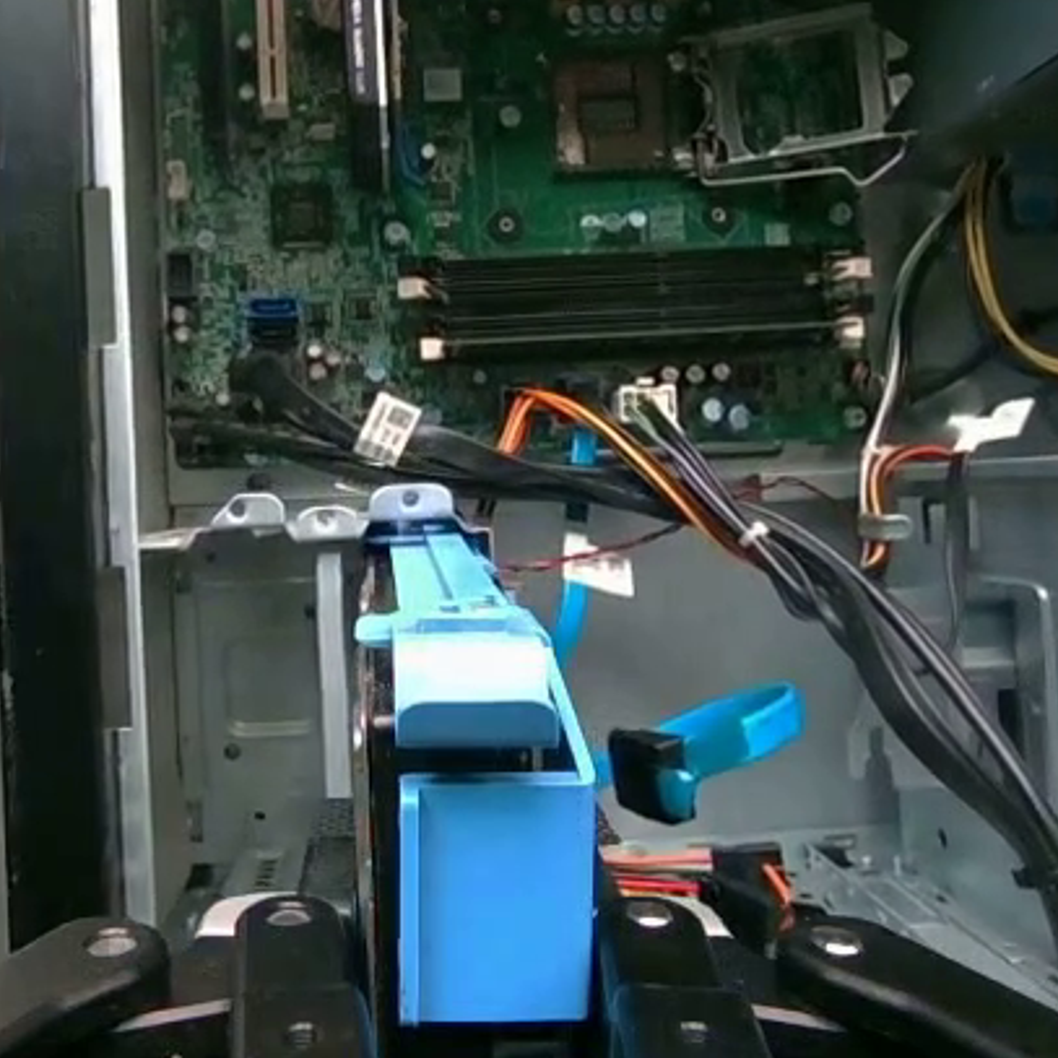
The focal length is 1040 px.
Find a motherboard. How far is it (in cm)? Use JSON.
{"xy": [526, 89], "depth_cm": 36.2}
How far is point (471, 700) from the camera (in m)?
0.107
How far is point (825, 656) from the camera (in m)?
0.372
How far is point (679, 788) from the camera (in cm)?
16.9
